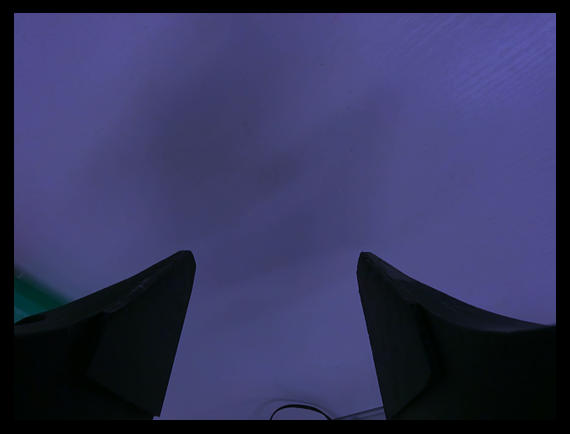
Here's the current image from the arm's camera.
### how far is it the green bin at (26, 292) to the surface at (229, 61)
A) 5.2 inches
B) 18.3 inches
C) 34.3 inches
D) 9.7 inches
D

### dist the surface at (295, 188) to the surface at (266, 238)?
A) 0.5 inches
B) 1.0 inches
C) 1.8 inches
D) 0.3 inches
C

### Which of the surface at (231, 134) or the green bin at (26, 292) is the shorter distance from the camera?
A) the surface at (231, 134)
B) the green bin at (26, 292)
A

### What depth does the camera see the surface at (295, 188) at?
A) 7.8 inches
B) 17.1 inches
A

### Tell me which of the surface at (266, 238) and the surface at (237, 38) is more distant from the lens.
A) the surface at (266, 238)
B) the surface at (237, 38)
A

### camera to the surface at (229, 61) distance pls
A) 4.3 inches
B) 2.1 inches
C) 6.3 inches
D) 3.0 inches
C

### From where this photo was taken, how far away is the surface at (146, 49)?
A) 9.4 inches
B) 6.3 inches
B

